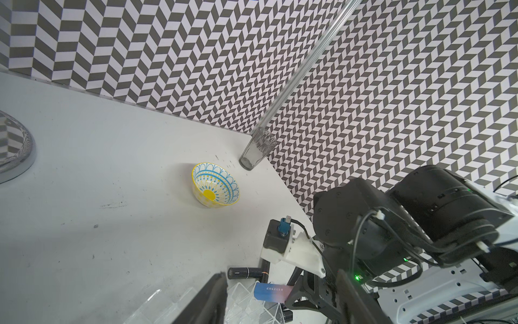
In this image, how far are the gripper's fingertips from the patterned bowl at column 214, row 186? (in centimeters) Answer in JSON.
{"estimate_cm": 41.3}
